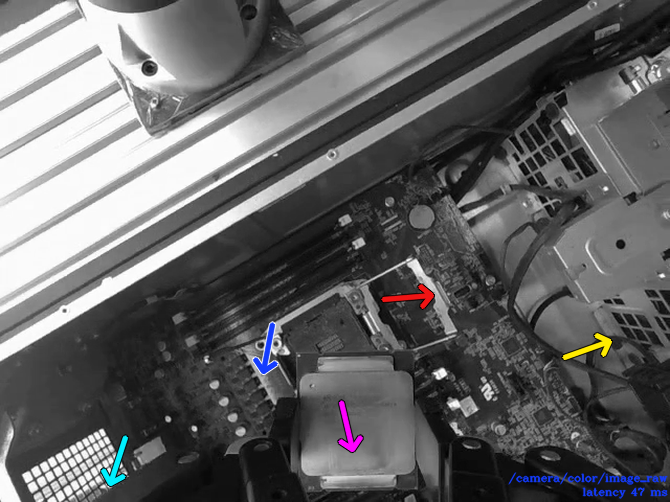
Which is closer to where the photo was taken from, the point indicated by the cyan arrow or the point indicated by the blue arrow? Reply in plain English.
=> The point indicated by the cyan arrow is closer.
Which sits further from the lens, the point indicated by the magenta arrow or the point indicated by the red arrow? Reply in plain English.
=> It would be the point indicated by the red arrow.
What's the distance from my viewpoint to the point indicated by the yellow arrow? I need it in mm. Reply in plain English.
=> 335 mm, roughly.
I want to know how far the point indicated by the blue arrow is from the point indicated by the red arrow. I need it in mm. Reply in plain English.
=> I'd say 145 mm.
